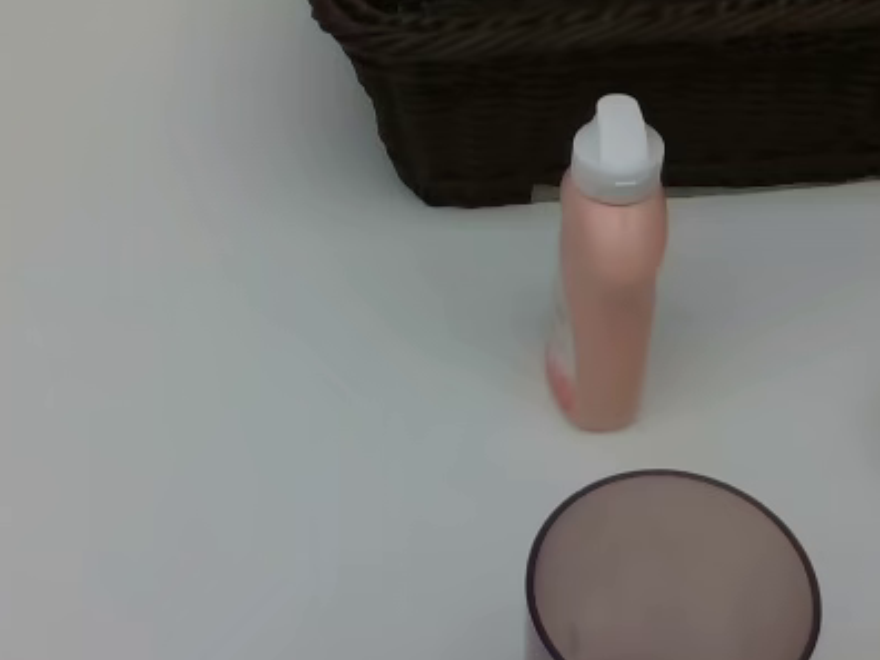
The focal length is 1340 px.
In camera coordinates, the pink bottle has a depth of 40.7 cm.
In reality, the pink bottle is 3.1 cm wide.
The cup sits 36.9 cm from the camera.
